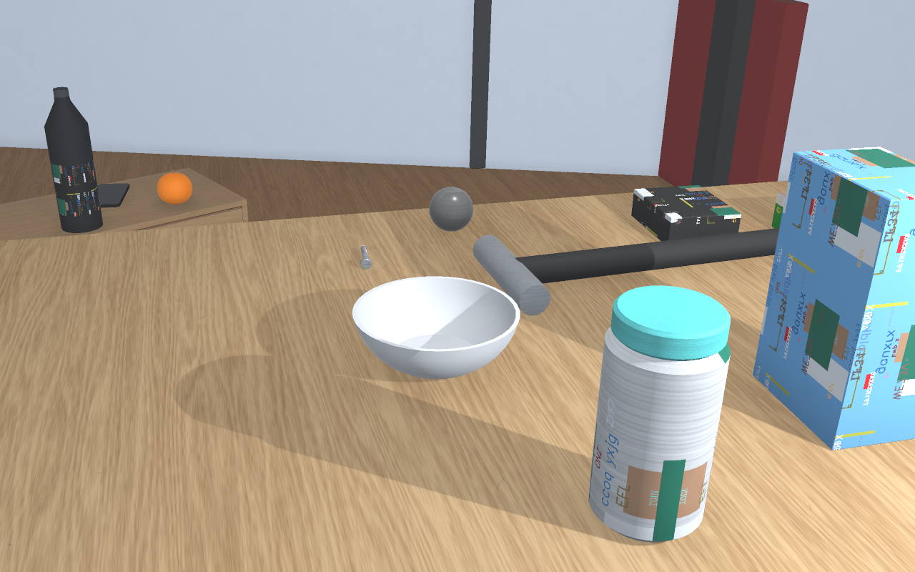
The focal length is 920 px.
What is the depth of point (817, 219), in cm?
56.1
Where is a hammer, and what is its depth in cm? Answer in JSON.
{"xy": [610, 262], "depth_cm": 78.3}
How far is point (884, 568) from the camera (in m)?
0.472
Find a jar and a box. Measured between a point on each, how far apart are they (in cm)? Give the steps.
Jar: at (658, 412), depth ~ 44.6 cm
Box: at (844, 298), depth ~ 54.2 cm
Offset in the image plane ~ 14.2 cm
Depth offset = 54.2 - 44.6 = 9.6 cm
Straight-line distance = sqrt(offset in the image plane**2 + depth offset**2) = sqrt(14.2**2 + 9.6**2) = 17.1 cm
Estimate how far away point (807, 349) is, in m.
0.582
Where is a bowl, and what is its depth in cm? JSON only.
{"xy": [436, 324], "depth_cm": 68.9}
